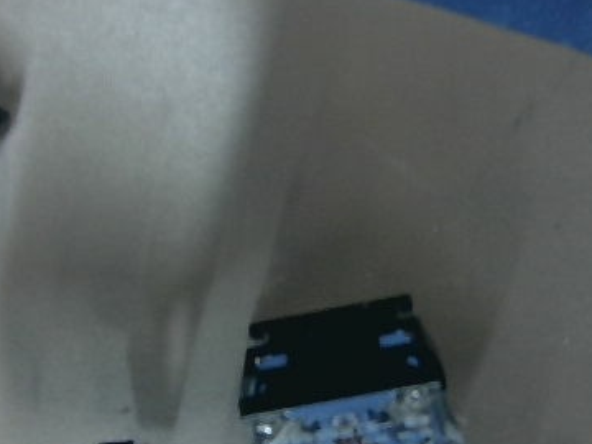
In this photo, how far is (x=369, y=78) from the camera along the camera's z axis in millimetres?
132

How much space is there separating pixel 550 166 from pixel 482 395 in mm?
50

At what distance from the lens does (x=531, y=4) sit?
0.419 ft

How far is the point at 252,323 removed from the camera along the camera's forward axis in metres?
0.150

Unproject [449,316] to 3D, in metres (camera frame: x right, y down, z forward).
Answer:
(0.030, 0.019, 0.151)

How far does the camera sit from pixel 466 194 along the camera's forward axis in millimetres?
141

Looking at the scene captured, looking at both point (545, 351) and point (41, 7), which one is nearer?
point (41, 7)

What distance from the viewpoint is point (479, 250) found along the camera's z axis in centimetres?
14.6

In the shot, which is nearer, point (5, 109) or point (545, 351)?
point (5, 109)

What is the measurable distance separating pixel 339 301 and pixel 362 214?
19 millimetres

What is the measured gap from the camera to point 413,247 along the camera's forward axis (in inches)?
5.71

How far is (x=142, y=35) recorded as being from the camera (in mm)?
128

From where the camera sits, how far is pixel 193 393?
0.156 meters

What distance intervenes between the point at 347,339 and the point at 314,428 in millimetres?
18

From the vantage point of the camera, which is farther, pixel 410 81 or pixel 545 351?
pixel 545 351

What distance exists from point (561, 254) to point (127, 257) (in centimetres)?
8.3

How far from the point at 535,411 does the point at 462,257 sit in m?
0.040

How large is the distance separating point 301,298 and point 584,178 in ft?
0.189

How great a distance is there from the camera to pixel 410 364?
0.428 feet

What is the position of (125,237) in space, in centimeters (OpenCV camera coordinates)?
(-3.2, 0.3, 14.2)

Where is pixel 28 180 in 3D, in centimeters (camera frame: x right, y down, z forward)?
(-4.8, -0.8, 13.7)
